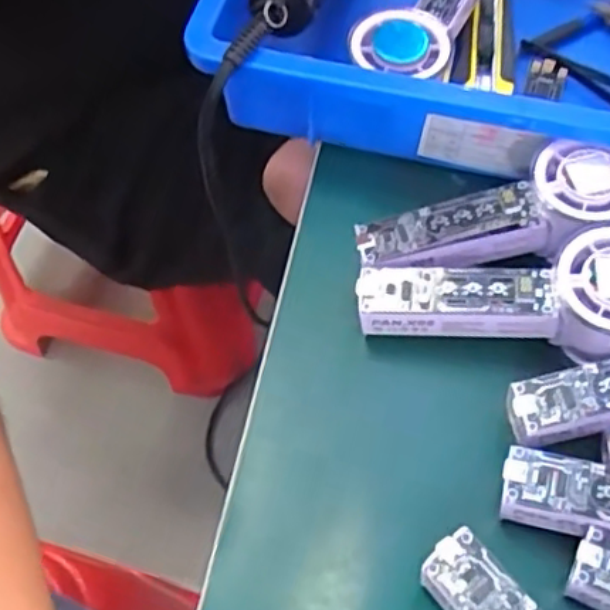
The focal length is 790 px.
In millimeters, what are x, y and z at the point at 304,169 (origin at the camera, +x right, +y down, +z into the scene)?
(0, -106, 614)

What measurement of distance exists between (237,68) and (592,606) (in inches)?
11.81

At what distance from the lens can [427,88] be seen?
1.292ft

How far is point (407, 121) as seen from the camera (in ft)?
1.381

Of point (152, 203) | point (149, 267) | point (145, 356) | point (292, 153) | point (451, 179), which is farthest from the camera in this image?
point (145, 356)

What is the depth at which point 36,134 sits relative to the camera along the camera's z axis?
0.661m

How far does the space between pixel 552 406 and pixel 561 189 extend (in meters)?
0.108

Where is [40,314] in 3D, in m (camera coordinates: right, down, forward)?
(-0.375, 0.011, 1.164)

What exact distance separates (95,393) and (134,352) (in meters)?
0.108

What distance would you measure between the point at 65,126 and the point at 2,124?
59 mm

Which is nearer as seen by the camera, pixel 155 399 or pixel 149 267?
pixel 149 267

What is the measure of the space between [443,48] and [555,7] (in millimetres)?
162

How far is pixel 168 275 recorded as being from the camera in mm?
772

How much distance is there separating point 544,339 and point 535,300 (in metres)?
0.033

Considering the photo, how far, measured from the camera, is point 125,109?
0.608m

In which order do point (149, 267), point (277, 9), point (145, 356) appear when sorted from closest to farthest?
point (277, 9) → point (149, 267) → point (145, 356)

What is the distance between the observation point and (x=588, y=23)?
0.512 m

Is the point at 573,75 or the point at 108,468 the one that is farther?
the point at 108,468

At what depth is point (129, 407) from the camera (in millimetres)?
1236

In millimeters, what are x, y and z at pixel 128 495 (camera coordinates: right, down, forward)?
(-269, 290, 1267)

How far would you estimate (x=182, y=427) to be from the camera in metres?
1.234

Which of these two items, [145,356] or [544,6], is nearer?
[544,6]

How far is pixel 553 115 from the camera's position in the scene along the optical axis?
0.383m
